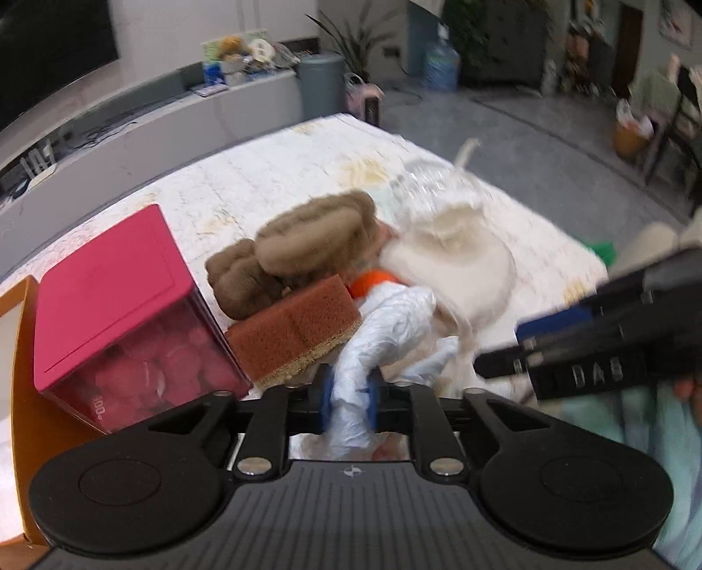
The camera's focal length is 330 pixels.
Question: Does the spot at pixel (552, 107) sit beyond the 400 cm mark from the camera?
(a) Yes
(b) No
Answer: b

Question: Which object has the greater depth, the spot at pixel (508, 200) or the spot at pixel (189, 98)?
(a) the spot at pixel (189, 98)
(b) the spot at pixel (508, 200)
Answer: a

Question: Say the depth of the spot at pixel (423, 218).
(a) 41.9 cm
(b) 28.8 cm
(c) 61.0 cm
Answer: b

Question: Is the spot at pixel (383, 169) less than 70 cm out from the lens?
(a) Yes
(b) No
Answer: a

Question: The spot at pixel (413, 529) from the spot at pixel (423, 218), distance?
(a) 27.2 cm
(b) 15.5 cm
Answer: a

